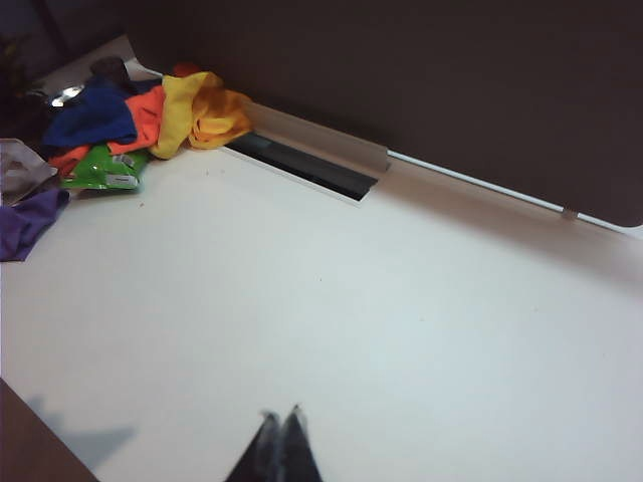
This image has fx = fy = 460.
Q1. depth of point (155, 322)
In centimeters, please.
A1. 69.1 cm

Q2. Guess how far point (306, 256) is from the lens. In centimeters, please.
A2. 75.3 cm

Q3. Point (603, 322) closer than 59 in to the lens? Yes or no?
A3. yes

